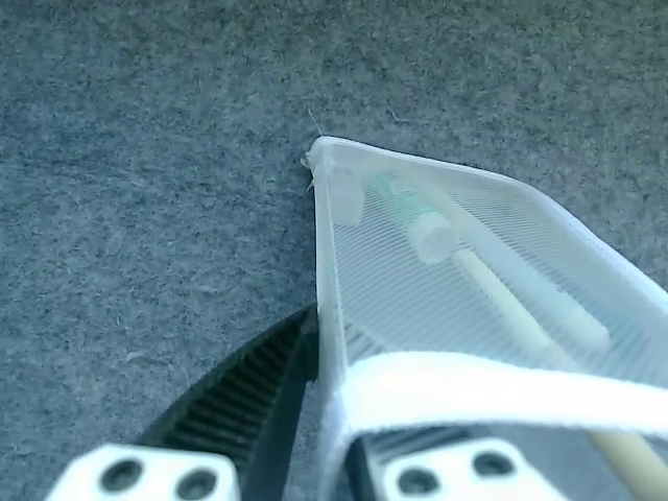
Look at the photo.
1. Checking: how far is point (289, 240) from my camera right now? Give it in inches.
10.6
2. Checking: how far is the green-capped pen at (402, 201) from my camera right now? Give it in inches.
9.7
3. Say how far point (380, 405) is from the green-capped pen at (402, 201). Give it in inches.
6.5
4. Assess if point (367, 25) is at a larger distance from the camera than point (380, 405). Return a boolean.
true
